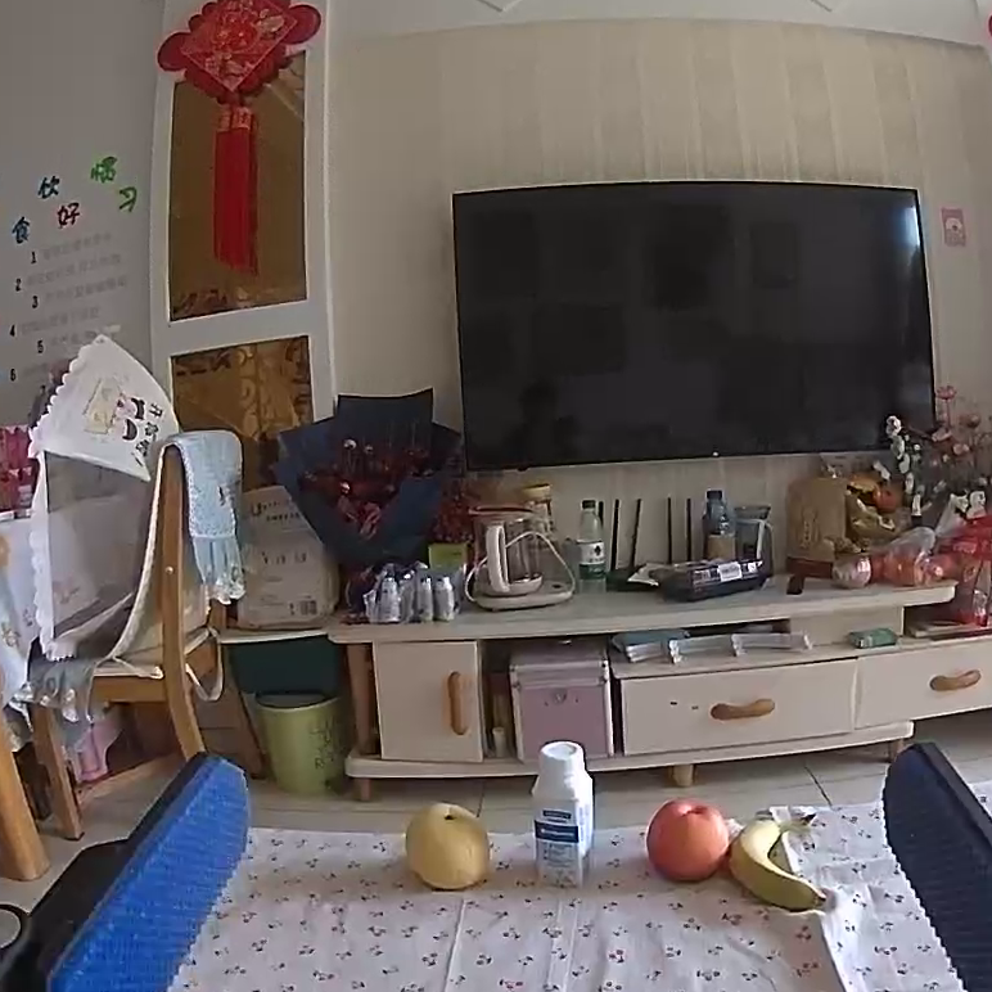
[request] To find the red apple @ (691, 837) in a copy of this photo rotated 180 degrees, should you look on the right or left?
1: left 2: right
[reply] 1
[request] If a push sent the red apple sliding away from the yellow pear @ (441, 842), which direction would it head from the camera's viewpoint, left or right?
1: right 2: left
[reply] 1
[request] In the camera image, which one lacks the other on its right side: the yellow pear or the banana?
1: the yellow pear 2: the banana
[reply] 2
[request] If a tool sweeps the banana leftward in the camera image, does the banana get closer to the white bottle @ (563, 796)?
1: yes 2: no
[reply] 1
